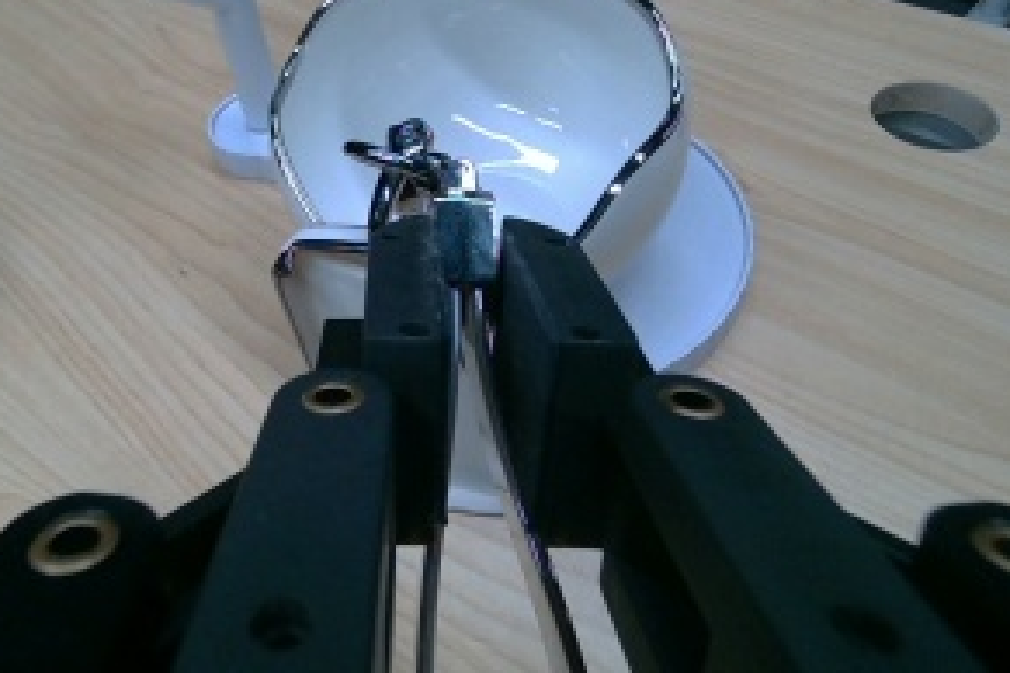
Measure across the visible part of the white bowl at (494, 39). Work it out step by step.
Physical span: about 13.3 cm
Edge pixels: (289, 61), (687, 124)
Span in pixels = sqrt((687 - 289)^2 + (124 - 61)^2) = 403 px
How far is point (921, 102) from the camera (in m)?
0.356
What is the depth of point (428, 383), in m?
0.079
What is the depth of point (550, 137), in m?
0.290
